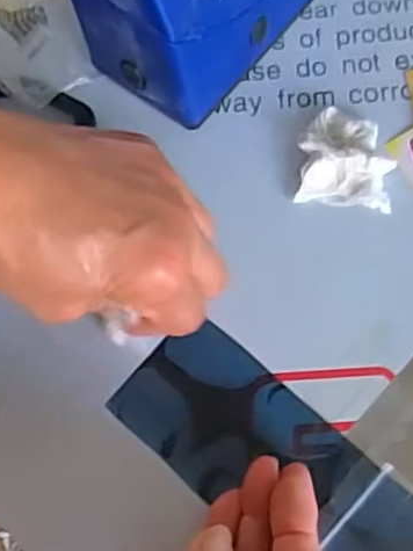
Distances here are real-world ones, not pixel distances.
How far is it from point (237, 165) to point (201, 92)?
4.1 centimetres

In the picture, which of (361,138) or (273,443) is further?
(361,138)

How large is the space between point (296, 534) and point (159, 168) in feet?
0.487

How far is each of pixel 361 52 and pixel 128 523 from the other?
260mm

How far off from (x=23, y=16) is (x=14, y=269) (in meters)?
0.175

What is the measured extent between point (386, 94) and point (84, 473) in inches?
9.33

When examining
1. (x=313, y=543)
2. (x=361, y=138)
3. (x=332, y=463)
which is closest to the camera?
(x=313, y=543)

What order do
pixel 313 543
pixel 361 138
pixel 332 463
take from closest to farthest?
pixel 313 543, pixel 332 463, pixel 361 138

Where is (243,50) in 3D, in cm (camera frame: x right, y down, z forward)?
(1.8, -11.2, 35.0)

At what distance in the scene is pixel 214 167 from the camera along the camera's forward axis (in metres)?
0.364

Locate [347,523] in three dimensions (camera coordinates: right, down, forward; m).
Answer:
(0.058, 0.102, 0.288)

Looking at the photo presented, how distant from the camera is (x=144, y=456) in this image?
31.3 centimetres

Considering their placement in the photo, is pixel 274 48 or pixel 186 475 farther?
pixel 274 48

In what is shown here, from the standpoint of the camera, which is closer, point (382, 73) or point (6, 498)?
point (6, 498)

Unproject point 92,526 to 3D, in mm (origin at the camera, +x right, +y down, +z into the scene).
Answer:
(-48, 107, 306)

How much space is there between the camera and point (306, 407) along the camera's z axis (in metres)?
0.310

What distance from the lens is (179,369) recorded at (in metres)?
0.324

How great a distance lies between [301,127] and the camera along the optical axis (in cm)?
35.5

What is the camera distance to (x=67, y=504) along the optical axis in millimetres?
312

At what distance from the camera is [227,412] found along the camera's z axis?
12.44 inches

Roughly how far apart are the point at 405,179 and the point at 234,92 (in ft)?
0.330

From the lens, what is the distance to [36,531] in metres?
0.310

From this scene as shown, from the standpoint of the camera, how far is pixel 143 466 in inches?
12.26
